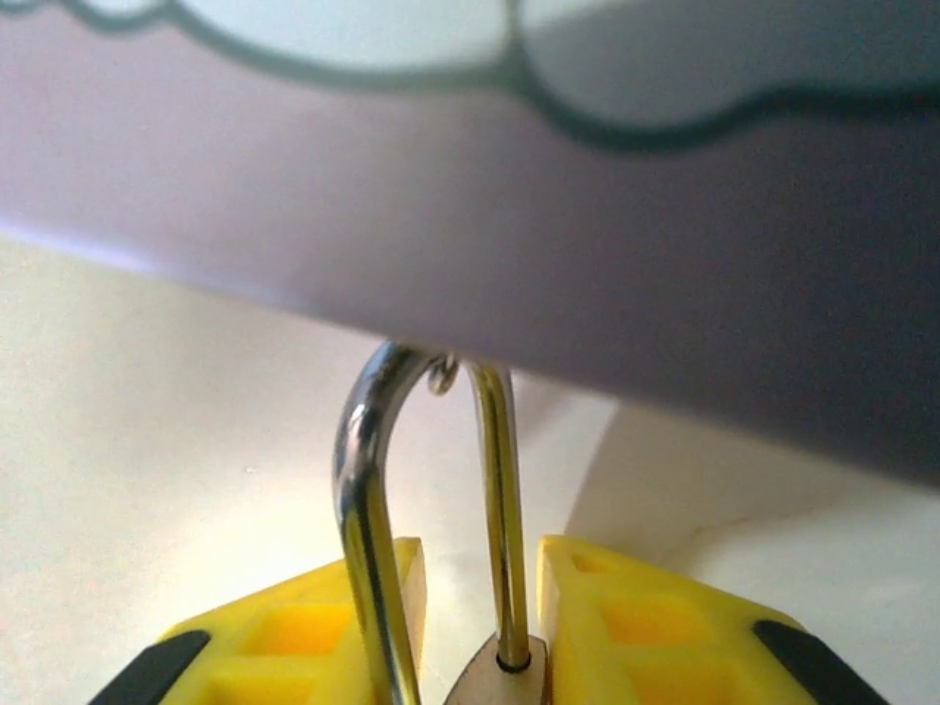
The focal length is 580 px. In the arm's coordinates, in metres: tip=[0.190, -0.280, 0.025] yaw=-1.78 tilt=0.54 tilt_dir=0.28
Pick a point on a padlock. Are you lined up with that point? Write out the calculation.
Padlock: at (500, 679)
Going straight down, the gripper lands at: (490, 552)
Offset right in the picture: about 0.005 m
Offset up in the picture: about -0.014 m
Picture right, in the arm's axes = (cos(yaw), sin(yaw)) = (cos(-1.78), sin(-1.78)) = (-0.208, -0.978)
Picture up, in the arm's axes = (-sin(yaw), cos(yaw)) = (0.978, -0.208)
Move = offset right * picture right + offset up * picture up = 0.005 * (-0.208, -0.978) + (-0.014) * (0.978, -0.208) = (-0.015, -0.002) m
Target = tip + move = (0.190, -0.280) + (-0.015, -0.002) = (0.175, -0.282) m
Length of the move = sqrt((-0.015)^2 + (-0.002)^2) = 0.015 m
Lined up (within 0.02 m)? 0.015 < 0.02, so yes
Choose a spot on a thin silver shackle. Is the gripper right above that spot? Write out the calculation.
Thin silver shackle: at (354, 500)
Going straight down, the gripper lands at: (490, 552)
Offset right in the picture: about -0.002 m
Offset up in the picture: about 0.020 m
Picture right, in the arm's axes = (cos(yaw), sin(yaw)) = (cos(-1.78), sin(-1.78)) = (-0.208, -0.978)
Picture up, in the arm's axes = (-sin(yaw), cos(yaw)) = (0.978, -0.208)
Move = offset right * picture right + offset up * picture up = -0.002 * (-0.208, -0.978) + 0.020 * (0.978, -0.208) = (0.020, -0.002) m
Target = tip + move = (0.190, -0.280) + (0.020, -0.002) = (0.210, -0.282) m
Length of the move = sqrt(0.020^2 + (-0.002)^2) = 0.02010 m
Lined up (within 0.02 m)? 0.02010 >= 0.02, so no
